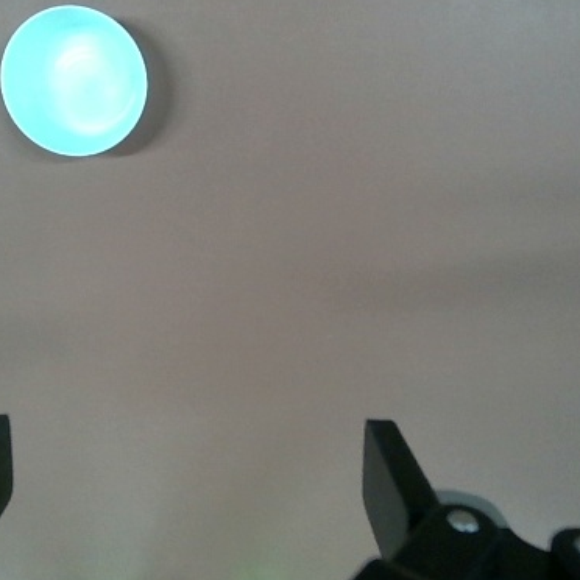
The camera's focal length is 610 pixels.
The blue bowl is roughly 4.8 in across.
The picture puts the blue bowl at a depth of 20.8 in.
